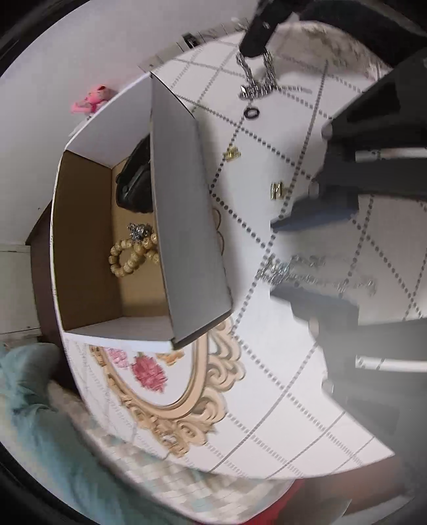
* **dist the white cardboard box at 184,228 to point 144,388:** 18.2 cm
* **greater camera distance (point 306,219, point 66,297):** Point 66,297
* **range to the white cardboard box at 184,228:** 10.1 cm
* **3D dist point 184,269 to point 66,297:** 11.8 cm
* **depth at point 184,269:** 9.4 cm
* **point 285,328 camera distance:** 12.6 cm
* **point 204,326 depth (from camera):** 10.0 cm
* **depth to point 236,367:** 13.8 cm
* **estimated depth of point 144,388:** 17.3 cm
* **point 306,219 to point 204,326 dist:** 7.3 cm
